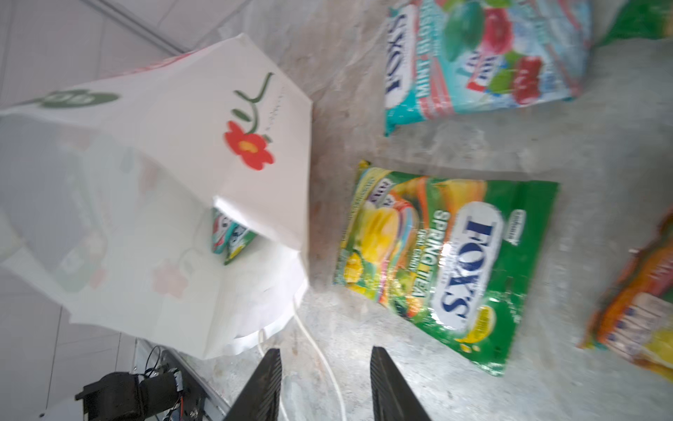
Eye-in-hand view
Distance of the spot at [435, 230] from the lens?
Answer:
19.8 cm
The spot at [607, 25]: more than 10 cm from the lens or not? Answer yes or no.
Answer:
yes
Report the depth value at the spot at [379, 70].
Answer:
27.8 cm
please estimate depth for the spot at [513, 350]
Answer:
18.1 cm
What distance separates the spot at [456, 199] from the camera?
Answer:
19.3 cm
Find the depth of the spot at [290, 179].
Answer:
18.5 cm
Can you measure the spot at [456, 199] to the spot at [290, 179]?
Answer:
13.6 cm
